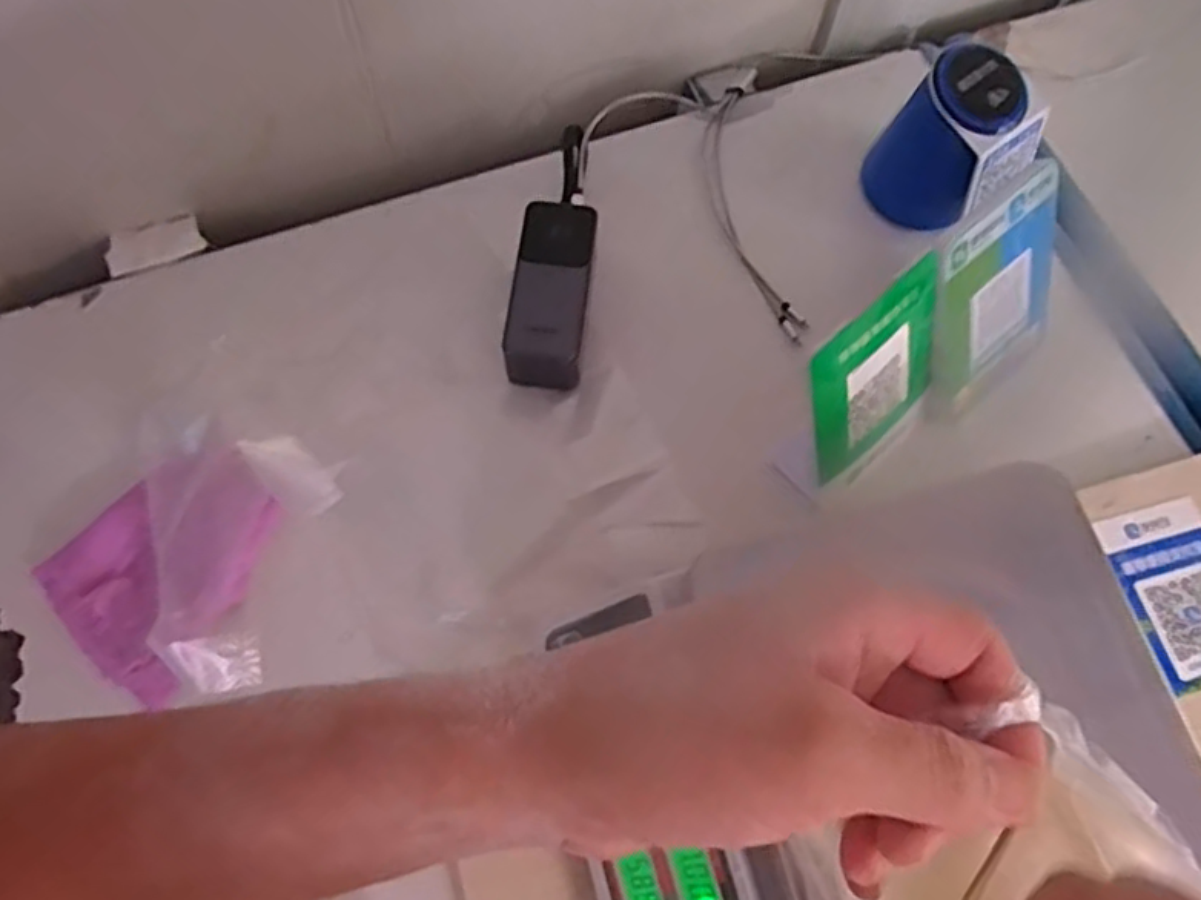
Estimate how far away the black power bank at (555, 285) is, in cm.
63.1
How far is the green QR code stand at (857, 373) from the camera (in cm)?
55.0
